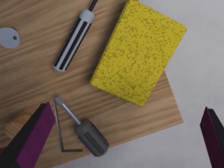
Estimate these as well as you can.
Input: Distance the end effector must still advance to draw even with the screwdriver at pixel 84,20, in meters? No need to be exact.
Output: 0.09
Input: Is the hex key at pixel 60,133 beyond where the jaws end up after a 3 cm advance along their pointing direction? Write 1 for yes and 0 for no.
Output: 1
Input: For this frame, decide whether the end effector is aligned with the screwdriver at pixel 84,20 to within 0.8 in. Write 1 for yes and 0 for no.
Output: 0
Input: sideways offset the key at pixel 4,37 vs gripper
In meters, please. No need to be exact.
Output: left: 0.13
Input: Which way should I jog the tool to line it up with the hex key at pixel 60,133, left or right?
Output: left
